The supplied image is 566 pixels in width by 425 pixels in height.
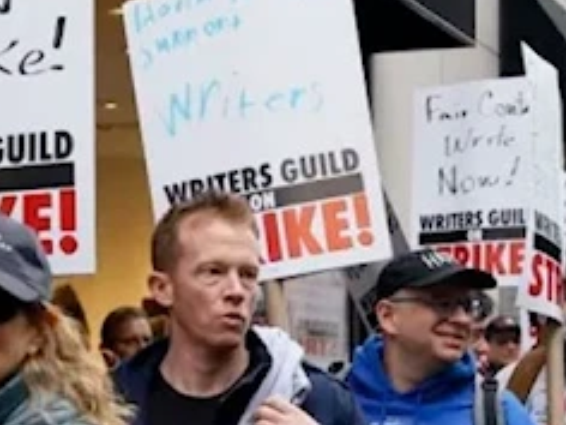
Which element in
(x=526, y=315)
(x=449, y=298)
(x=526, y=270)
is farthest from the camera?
(x=526, y=315)

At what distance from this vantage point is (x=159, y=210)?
6.16m

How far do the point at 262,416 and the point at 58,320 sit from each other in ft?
2.00

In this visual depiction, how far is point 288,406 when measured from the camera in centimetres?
447

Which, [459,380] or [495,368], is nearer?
[459,380]

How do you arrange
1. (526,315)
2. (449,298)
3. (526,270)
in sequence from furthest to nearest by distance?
(526,315), (526,270), (449,298)

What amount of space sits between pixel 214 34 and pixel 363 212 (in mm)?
603

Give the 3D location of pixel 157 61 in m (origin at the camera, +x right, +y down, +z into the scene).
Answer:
(-0.33, -0.39, 6.23)

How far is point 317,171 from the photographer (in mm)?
6223

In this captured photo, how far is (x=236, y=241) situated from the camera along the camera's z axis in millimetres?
4539

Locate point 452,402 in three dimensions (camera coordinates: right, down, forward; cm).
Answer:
(40, 44, 561)

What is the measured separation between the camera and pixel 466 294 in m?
5.59

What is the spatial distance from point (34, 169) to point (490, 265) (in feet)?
8.64

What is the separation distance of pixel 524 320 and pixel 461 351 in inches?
153

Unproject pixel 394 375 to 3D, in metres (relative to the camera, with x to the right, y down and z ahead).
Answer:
(0.26, 0.38, 5.64)

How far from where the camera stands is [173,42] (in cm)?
620

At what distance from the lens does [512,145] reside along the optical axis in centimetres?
806

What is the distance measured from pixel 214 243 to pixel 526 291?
10.6 ft

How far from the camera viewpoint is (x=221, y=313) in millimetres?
4464

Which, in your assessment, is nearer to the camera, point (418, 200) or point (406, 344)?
point (406, 344)

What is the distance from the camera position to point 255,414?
4.48 m

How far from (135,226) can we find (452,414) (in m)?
7.00

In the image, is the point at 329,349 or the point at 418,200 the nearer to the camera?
the point at 418,200
